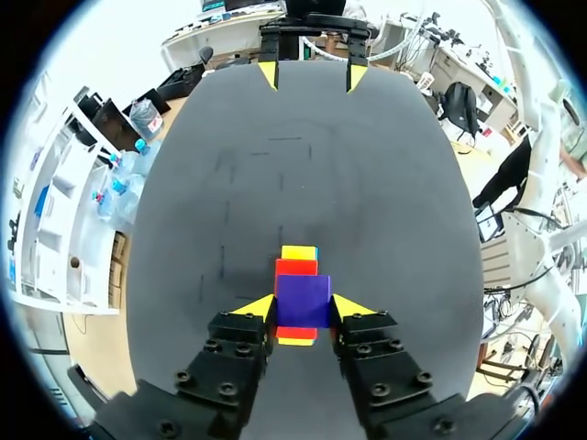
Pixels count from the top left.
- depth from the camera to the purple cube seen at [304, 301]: 11 centimeters
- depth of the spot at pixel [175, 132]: 35 centimeters
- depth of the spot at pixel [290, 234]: 27 centimeters
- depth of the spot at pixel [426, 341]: 21 centimeters
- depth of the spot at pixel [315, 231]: 27 centimeters
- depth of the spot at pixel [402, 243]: 26 centimeters
